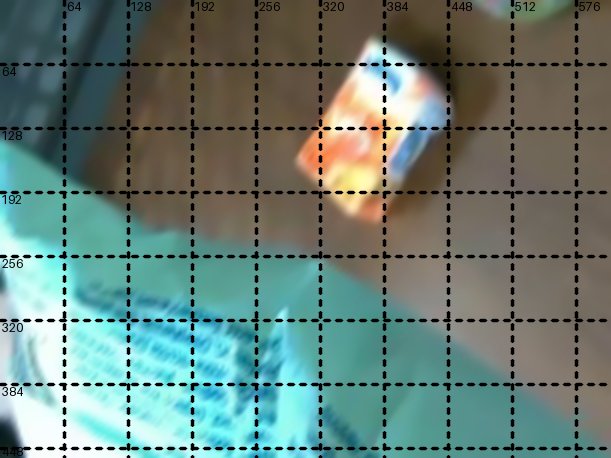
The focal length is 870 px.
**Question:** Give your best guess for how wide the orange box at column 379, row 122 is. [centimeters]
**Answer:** I'd estimate 7.7 centimetres.

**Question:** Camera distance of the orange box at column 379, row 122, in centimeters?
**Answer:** I'd estimate 42.5 centimetres.

